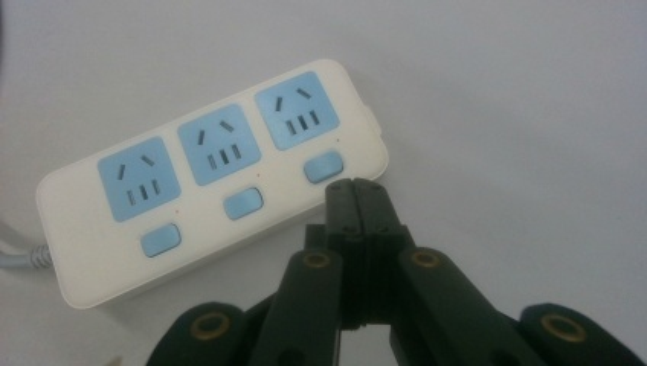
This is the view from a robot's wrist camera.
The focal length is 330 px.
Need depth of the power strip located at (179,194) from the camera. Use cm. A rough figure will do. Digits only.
16
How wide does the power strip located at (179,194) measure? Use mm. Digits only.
71
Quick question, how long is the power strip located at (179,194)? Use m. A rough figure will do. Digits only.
0.17
